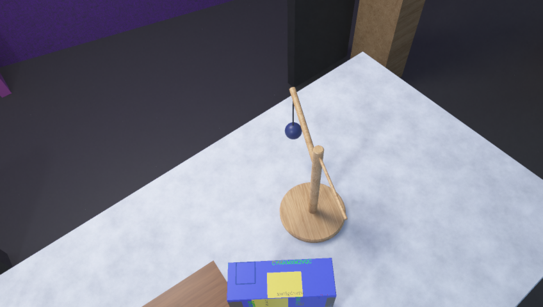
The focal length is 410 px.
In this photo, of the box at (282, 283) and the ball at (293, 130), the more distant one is the ball.
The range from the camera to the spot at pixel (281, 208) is 92.6 centimetres.
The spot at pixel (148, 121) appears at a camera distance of 220.2 centimetres.
